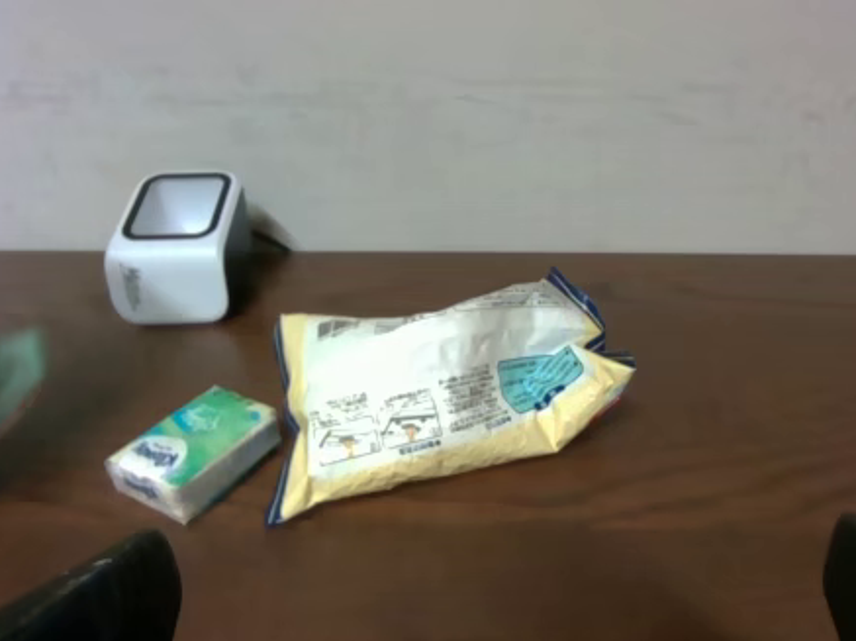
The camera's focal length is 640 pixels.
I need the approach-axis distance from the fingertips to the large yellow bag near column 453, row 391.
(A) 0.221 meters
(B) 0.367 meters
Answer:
(A)
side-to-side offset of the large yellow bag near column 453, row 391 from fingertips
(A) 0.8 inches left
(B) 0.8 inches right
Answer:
(A)
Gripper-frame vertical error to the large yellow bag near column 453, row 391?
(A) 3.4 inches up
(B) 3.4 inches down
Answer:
(B)
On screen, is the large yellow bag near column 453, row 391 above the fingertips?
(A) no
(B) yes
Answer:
(B)
